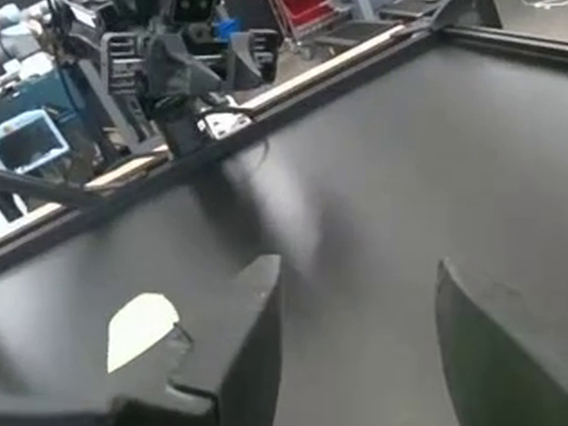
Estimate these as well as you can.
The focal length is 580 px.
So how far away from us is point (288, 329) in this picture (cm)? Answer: 39.5 centimeters
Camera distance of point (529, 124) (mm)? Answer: 486 millimeters
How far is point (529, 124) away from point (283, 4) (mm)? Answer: 3852 millimeters
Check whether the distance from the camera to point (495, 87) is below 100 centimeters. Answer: Yes
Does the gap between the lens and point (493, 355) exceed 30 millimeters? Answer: Yes
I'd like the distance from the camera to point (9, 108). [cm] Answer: 238.6 centimeters
